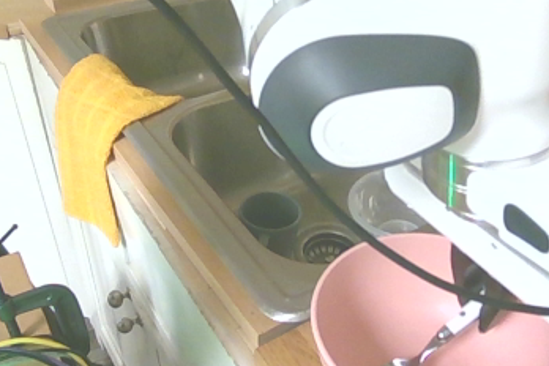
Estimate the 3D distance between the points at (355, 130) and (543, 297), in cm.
18.0
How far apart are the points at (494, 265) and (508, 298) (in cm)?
7.0
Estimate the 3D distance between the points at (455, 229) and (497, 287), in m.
0.051
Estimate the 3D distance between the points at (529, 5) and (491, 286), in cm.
23.4
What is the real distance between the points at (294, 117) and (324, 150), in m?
0.023
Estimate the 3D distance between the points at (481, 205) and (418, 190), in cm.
10.6
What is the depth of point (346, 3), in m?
0.287
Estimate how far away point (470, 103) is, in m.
0.296
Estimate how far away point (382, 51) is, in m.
0.278
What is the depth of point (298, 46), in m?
0.286
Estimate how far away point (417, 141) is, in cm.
30.1
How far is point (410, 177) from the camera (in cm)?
46.3
